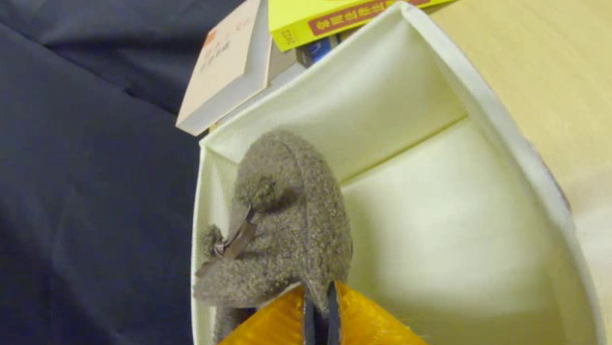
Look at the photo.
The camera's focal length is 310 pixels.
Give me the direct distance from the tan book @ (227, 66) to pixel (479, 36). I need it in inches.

It comes to 13.8 inches.

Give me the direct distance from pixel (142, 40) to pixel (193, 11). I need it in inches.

It comes to 7.2 inches.

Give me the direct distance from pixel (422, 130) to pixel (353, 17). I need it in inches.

It comes to 8.5 inches.

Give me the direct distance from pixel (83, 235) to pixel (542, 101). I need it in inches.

It comes to 38.0 inches.

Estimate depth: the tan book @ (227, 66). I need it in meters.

Depth: 0.424 meters.

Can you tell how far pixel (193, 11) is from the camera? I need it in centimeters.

Maybe 66.1 centimeters.

